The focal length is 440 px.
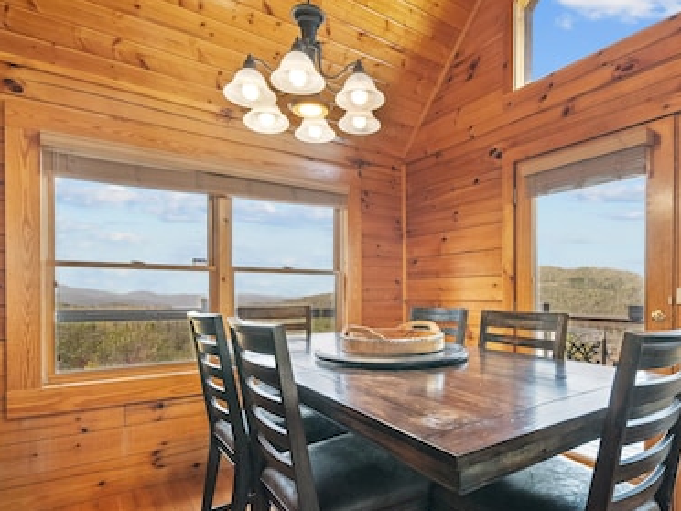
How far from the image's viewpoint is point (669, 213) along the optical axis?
6.42 ft

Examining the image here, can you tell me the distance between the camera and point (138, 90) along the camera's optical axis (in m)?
2.84

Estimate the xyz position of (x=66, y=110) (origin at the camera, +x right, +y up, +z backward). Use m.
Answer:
(-1.45, 0.76, -2.68)

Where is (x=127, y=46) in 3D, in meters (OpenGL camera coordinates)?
(-1.15, 1.13, -2.73)

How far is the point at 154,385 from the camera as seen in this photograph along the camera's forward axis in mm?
2729

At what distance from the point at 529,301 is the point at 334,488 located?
1986 mm

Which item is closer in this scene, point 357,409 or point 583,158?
point 357,409

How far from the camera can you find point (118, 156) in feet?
9.08

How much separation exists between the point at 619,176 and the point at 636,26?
0.78 meters

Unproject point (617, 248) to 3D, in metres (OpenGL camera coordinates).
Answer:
(1.54, 0.04, -2.26)

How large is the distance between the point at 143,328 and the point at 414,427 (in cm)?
238

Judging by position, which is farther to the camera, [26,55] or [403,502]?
[26,55]

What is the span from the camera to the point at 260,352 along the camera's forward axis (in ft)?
3.80

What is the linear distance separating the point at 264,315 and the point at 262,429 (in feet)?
4.26

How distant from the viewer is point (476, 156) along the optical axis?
10.3 ft

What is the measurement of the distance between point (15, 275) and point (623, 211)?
127 inches

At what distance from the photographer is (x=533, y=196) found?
272 cm

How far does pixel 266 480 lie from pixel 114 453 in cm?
168

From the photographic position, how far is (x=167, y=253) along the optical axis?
2.95 meters

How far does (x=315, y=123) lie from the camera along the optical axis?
193cm

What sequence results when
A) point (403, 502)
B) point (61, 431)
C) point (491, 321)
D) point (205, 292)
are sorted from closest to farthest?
1. point (403, 502)
2. point (491, 321)
3. point (61, 431)
4. point (205, 292)

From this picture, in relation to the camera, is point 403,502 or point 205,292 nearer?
point 403,502

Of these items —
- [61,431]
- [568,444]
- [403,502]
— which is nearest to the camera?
[568,444]
